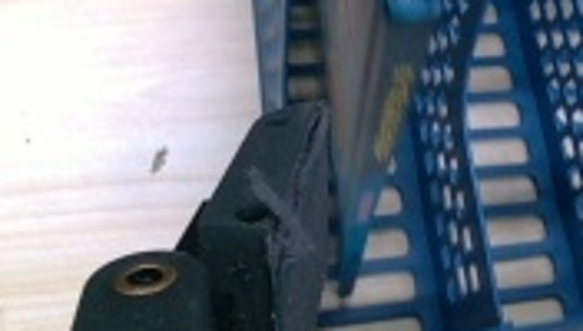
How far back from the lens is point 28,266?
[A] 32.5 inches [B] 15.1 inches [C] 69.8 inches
[B] 15.1 inches
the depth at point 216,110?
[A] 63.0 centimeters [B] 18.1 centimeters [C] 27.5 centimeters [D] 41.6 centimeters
[D] 41.6 centimeters
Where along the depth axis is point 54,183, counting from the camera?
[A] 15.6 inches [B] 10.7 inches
[A] 15.6 inches
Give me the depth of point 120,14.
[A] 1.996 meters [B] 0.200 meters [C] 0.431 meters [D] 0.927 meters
[C] 0.431 meters
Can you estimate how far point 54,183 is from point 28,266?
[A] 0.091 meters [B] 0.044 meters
[B] 0.044 meters
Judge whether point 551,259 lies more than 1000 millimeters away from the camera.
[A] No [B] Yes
[A] No
